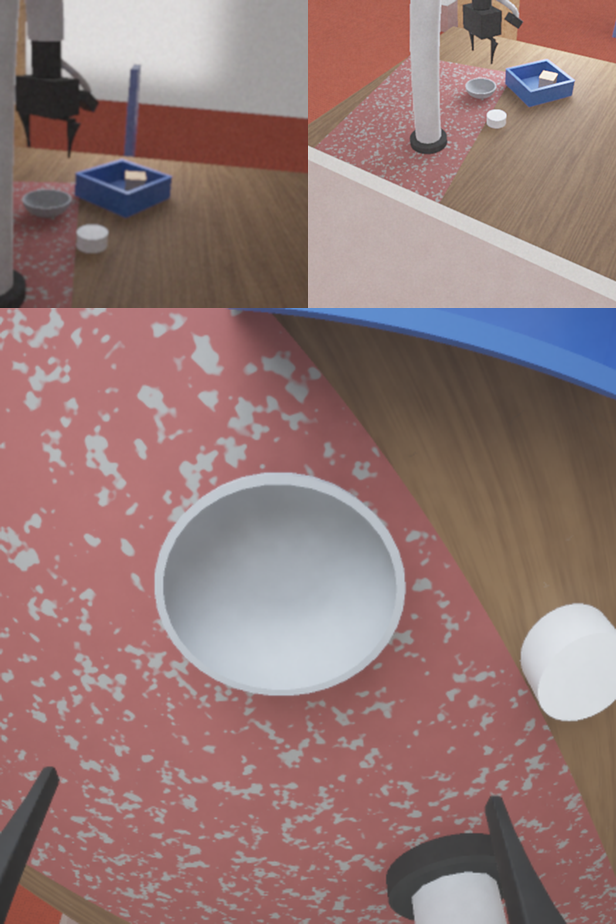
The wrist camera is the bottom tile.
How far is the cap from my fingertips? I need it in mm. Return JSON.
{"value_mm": 157}
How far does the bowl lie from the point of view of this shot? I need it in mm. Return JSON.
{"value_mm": 200}
